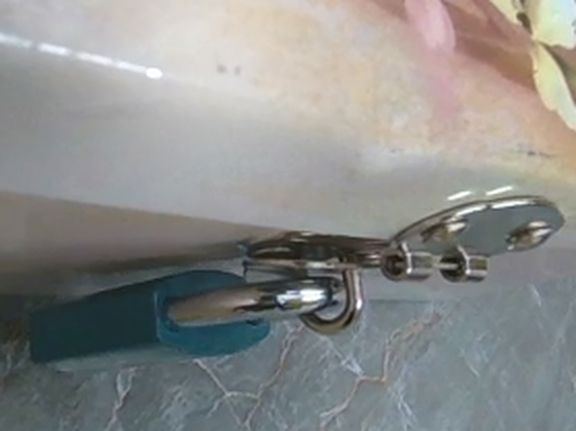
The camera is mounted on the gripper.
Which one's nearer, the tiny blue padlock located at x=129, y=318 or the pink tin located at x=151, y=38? pink tin
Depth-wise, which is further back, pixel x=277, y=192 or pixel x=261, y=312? pixel x=261, y=312
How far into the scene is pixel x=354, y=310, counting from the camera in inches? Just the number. 3.9
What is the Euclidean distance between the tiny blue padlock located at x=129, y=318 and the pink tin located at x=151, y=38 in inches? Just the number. 2.5
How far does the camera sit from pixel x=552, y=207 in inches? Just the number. 3.3
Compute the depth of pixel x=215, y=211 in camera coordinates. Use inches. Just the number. 2.6
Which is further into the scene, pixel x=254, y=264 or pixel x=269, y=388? pixel x=269, y=388
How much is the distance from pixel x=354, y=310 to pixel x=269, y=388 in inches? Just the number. 2.8
